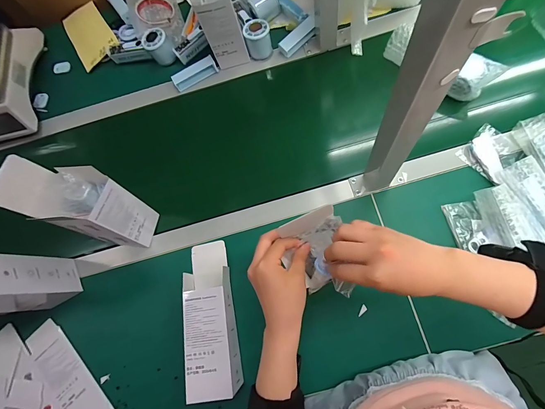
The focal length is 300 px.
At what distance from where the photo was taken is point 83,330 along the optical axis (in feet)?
1.939

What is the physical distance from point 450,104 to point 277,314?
56.7 cm

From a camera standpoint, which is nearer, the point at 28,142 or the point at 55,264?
the point at 55,264

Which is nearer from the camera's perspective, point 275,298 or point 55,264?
point 275,298

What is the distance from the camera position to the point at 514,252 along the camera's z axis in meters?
0.306

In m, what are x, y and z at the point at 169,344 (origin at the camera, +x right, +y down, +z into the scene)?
(-0.184, 0.253, 0.557)

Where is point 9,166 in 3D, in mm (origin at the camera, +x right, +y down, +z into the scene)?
(-341, -49, 412)

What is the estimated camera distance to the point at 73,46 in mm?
767

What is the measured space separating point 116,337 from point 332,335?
15.77 inches

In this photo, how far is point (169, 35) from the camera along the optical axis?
0.706 m

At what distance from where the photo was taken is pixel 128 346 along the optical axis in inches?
22.43

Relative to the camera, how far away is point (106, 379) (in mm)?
558

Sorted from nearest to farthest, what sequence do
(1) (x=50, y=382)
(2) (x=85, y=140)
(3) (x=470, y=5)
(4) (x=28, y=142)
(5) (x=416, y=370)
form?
(3) (x=470, y=5)
(5) (x=416, y=370)
(1) (x=50, y=382)
(4) (x=28, y=142)
(2) (x=85, y=140)

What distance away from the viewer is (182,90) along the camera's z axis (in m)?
0.685

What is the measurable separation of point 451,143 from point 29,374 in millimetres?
907

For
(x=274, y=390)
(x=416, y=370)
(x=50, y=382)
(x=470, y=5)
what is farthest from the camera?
(x=50, y=382)

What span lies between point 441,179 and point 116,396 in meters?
0.715

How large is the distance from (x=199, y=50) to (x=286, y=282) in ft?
1.975

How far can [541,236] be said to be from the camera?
1.442 feet

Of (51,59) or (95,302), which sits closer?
(95,302)

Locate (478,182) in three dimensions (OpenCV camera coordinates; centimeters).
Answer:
(38.4, -4.2, 53.4)

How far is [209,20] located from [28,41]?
19.01 inches

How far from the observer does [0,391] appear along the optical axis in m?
0.575
